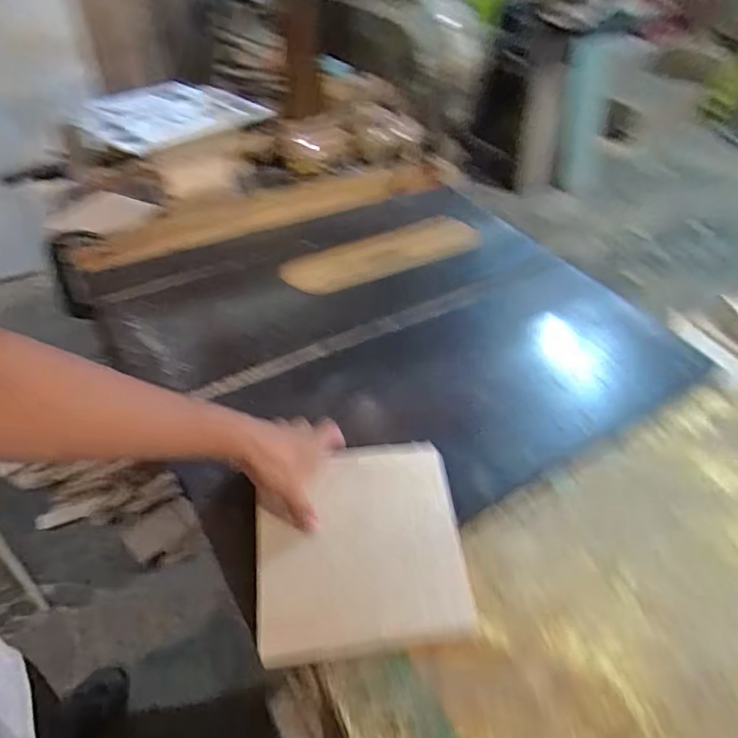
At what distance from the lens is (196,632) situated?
134.0 centimetres

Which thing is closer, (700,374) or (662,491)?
(662,491)

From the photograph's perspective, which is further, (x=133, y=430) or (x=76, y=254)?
(x=76, y=254)

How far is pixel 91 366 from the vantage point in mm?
419

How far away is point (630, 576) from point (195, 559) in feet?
3.905

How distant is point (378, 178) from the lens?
1.144 metres

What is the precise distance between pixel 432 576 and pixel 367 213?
29.09 inches

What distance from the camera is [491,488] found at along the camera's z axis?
64.8 centimetres

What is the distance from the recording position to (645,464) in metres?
0.671

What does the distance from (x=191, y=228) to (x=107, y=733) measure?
108.9 cm

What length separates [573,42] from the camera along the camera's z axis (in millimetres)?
2336

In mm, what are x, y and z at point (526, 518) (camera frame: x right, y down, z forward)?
(177, 168, 616)

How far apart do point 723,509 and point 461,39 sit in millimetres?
1179

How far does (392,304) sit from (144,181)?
1.949ft

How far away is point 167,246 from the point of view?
95.9 centimetres

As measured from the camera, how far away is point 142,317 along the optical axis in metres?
0.823

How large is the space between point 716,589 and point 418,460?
0.330 m

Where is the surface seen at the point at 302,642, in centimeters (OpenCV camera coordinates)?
(-6.1, 25.3, 50.5)

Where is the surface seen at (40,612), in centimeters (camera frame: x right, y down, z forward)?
(-80.8, 60.0, 134.4)

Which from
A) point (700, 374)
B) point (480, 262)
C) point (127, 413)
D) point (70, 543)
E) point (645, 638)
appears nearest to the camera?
point (127, 413)

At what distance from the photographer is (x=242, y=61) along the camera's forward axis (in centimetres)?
223.4

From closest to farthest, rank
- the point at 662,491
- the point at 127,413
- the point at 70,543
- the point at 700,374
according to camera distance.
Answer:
1. the point at 127,413
2. the point at 662,491
3. the point at 700,374
4. the point at 70,543

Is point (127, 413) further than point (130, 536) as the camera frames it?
No
